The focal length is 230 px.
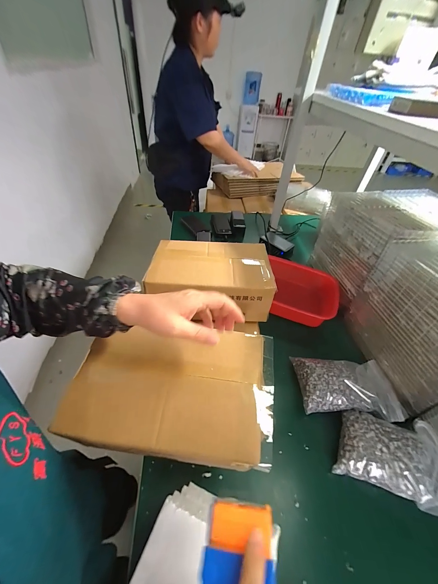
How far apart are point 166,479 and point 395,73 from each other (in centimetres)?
120.9

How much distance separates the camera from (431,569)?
38.2cm

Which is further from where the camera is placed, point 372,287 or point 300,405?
point 372,287

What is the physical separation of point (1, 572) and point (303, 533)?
42.2 centimetres

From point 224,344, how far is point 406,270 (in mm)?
418

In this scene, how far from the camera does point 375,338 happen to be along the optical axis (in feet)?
1.898

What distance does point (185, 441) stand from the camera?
0.273 meters

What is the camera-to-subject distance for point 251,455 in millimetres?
268

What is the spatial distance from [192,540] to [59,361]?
1.414 meters

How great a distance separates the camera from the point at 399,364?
1.721ft

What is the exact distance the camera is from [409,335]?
486 mm

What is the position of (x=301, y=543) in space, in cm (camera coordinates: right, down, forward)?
(13.2, 40.5, 37.0)

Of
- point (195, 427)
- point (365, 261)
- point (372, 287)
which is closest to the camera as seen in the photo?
point (195, 427)

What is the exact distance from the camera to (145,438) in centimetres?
27.2

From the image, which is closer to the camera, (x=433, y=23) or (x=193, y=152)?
(x=433, y=23)

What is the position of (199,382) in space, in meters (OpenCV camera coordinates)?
(-0.027, 0.123, 0.311)

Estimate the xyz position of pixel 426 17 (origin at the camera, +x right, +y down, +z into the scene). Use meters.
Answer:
(0.608, -0.806, 0.677)

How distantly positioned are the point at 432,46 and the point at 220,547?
1.246 meters

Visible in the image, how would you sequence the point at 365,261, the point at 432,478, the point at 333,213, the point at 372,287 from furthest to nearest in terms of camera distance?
the point at 333,213 → the point at 365,261 → the point at 372,287 → the point at 432,478

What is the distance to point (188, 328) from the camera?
25.9 centimetres

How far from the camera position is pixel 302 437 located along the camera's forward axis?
1.572 ft

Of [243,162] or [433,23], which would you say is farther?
[243,162]

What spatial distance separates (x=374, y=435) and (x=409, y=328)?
0.226m
